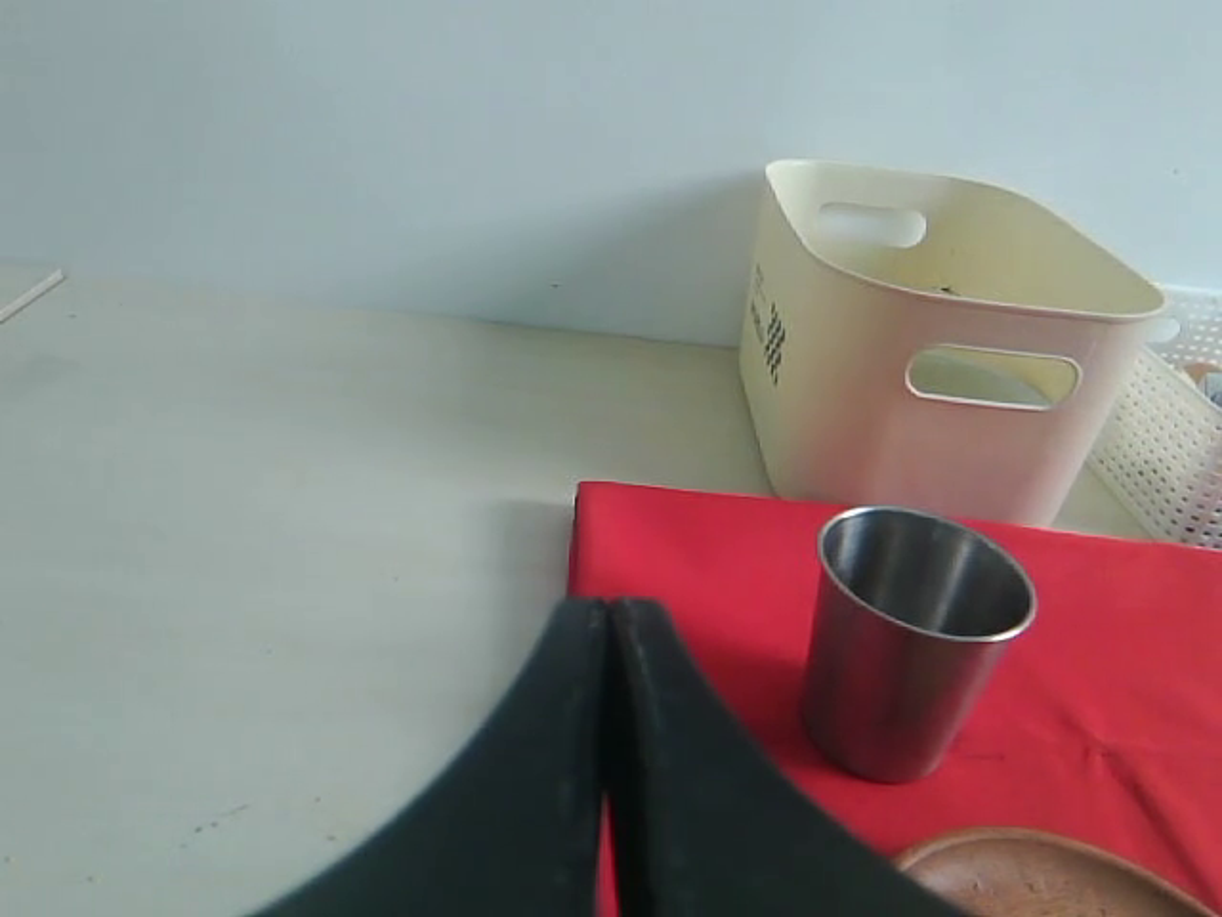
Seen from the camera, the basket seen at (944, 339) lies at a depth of 435 millimeters.
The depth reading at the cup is 360 millimeters.
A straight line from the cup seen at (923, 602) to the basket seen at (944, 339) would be 135 millimeters long.
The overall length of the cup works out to 97 millimeters.
